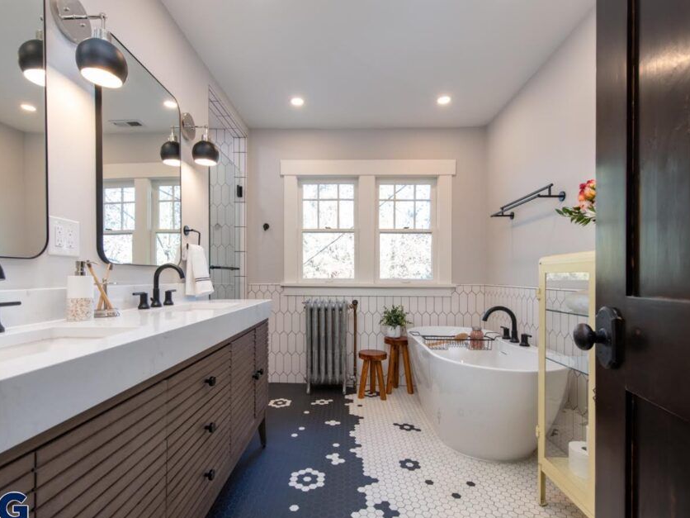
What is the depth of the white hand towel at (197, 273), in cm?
199.3
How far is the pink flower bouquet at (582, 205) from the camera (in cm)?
142.7
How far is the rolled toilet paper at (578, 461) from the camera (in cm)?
142.4
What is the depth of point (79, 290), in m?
1.160
